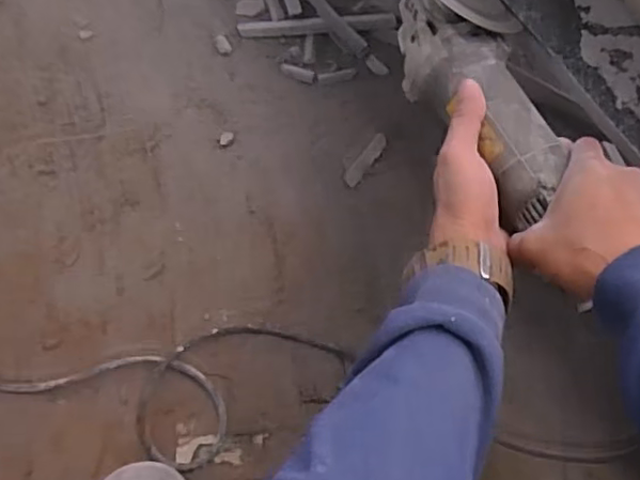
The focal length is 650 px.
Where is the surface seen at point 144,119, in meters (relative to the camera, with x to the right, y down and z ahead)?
(-0.188, -0.133, 0.735)

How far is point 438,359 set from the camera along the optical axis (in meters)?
0.34

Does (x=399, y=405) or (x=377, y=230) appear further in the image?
(x=377, y=230)

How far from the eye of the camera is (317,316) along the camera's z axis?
66.6 cm

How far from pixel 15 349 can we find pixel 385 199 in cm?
39.1

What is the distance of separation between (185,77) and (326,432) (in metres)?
0.53

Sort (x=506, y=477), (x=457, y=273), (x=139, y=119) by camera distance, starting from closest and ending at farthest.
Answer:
(x=457, y=273) → (x=506, y=477) → (x=139, y=119)

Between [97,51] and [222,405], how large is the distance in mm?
419

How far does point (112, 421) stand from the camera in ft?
2.13

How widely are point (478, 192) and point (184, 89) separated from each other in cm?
44.3

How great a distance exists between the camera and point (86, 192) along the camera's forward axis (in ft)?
2.35

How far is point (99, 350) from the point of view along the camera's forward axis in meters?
0.67

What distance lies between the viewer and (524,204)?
0.41m

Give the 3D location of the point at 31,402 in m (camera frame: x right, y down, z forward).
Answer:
(-0.268, 0.152, 0.657)

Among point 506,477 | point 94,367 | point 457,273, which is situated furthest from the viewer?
point 94,367

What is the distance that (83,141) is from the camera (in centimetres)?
73.4

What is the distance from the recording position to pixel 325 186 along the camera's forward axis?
2.284 ft

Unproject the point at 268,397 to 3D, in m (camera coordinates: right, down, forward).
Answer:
(-0.047, 0.152, 0.649)

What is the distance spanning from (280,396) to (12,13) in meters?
0.54

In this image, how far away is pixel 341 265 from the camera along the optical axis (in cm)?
66.8

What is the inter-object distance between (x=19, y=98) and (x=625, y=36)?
24.57 inches

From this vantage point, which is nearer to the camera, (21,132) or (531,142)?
(531,142)
